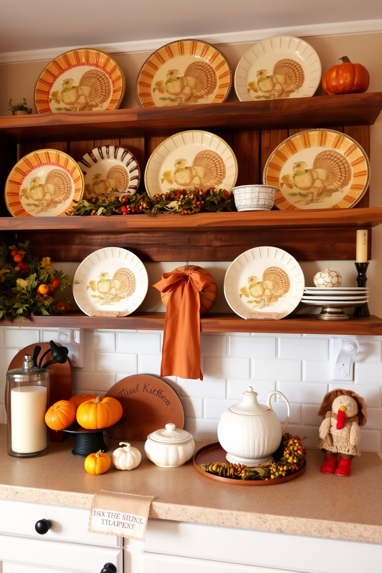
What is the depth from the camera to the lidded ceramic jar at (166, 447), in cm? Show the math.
Edges: (144, 445), (195, 445)
Physical size parallel to the image plane ≈ 17.3 cm
Size in pixels = 195 - 144 = 51 px
Focal length ≈ 460 px
Depth = focal length * physical size / size in pixels = 460 * 17.3 / 51 = 156.0 cm
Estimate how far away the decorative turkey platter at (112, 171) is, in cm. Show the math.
Edges: (79, 166), (139, 166)
Physical size parallel to the image plane ≈ 23.9 cm
Size in pixels = 139 - 79 = 60 px
Depth = focal length * physical size / size in pixels = 460 * 23.9 / 60 = 183.2 cm
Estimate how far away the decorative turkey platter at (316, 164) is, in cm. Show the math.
Edges: (263, 170), (369, 170)
Physical size parallel to the image plane ≈ 38.5 cm
Size in pixels = 369 - 263 = 106 px
Depth = focal length * physical size / size in pixels = 460 * 38.5 / 106 = 167.1 cm
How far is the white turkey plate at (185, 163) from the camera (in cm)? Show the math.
Edges: (145, 168), (238, 168)
Physical size parallel to the image plane ≈ 35.0 cm
Size in pixels = 238 - 145 = 93 px
Depth = focal length * physical size / size in pixels = 460 * 35.0 / 93 = 173.1 cm
